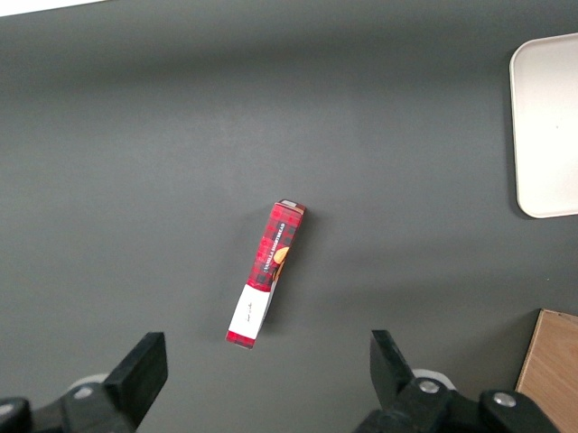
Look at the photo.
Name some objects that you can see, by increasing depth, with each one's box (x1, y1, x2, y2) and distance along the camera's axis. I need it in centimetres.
red plaid box: [226, 200, 305, 349], 48.1 cm
white plastic tray: [510, 33, 578, 218], 51.9 cm

